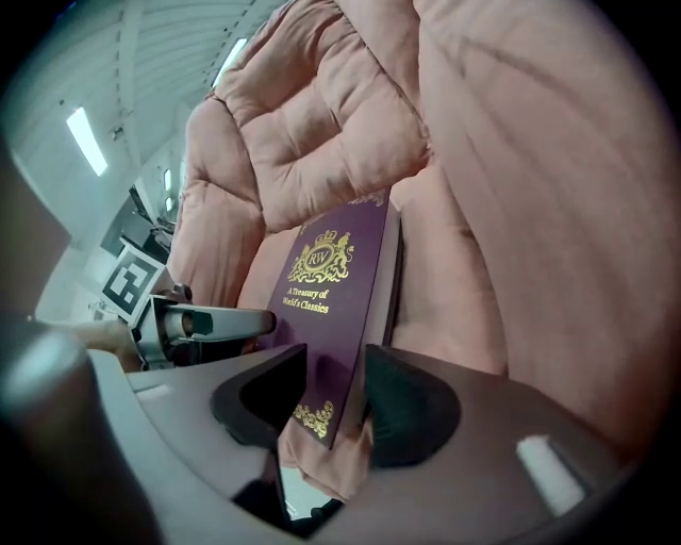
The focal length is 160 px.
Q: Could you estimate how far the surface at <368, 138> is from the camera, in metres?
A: about 0.178 metres
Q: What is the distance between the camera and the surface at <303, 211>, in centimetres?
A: about 27.2 centimetres
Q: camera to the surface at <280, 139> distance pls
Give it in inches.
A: about 9.9 inches
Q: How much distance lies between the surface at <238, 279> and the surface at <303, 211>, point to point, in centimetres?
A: about 17.6 centimetres
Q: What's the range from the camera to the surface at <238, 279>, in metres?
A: about 0.277 metres
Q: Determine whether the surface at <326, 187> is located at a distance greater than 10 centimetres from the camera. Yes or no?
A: yes
